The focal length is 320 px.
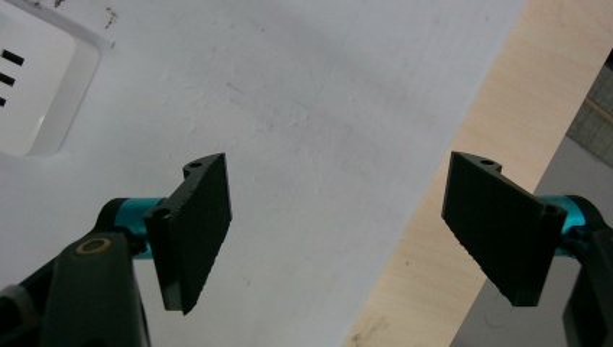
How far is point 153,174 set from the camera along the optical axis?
0.784ft

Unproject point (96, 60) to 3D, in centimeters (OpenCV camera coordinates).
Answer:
(-14.7, -7.9, 21.9)

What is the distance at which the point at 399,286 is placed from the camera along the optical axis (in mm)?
303

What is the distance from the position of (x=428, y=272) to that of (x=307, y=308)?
0.125 metres

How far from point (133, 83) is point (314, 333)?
0.822ft

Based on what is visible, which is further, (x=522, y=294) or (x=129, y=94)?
(x=129, y=94)

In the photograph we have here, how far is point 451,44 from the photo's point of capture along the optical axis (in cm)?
25.8

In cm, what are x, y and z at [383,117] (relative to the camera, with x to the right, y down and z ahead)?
(6.4, -4.5, 25.8)

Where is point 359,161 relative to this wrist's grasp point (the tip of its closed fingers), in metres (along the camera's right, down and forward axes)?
(0.035, -0.016, 0.148)

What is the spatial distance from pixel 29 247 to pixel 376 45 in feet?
1.006

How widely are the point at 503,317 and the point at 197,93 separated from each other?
1.251 metres

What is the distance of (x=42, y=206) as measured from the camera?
0.756 ft

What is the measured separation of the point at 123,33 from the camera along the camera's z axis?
223 mm

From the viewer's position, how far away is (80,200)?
234 mm

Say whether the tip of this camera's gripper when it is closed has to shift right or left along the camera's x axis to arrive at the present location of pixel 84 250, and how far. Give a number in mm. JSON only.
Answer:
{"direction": "left", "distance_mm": 53}

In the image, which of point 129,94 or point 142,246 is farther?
point 129,94

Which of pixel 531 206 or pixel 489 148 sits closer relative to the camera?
pixel 531 206

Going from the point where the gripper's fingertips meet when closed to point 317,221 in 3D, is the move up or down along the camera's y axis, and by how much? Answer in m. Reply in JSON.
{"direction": "down", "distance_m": 0.034}

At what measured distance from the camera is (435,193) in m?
0.294

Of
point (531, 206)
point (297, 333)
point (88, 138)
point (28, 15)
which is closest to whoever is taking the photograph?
point (531, 206)

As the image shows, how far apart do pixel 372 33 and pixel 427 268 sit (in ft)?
0.724

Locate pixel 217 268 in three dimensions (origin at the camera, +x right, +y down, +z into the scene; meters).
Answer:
(-0.072, 0.077, 0.255)

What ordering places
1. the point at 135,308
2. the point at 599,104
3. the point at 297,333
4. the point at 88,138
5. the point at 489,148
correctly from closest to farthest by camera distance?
1. the point at 135,308
2. the point at 88,138
3. the point at 297,333
4. the point at 489,148
5. the point at 599,104

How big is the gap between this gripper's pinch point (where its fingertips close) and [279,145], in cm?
14.3

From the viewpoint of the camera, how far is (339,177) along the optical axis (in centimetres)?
25.9

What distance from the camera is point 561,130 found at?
1.007 ft

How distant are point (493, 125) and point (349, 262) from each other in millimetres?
187
